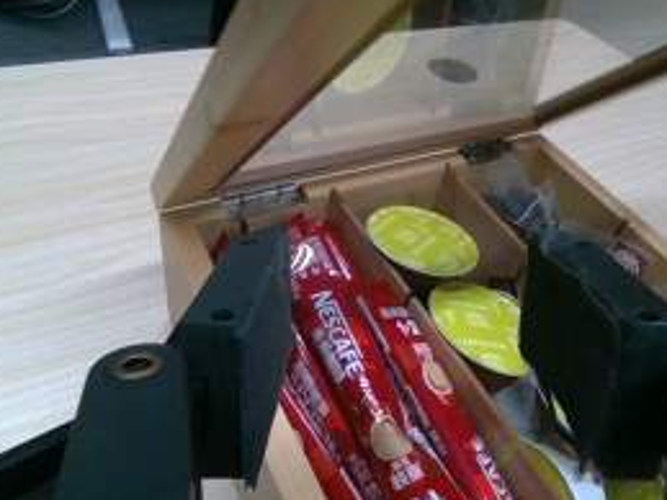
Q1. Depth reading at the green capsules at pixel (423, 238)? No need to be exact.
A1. ~25 cm

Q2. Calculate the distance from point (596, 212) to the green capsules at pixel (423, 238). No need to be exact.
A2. ~11 cm

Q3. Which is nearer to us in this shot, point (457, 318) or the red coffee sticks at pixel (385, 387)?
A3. the red coffee sticks at pixel (385, 387)

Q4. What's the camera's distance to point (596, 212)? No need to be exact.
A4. ~30 cm

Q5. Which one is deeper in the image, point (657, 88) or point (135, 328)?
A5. point (657, 88)

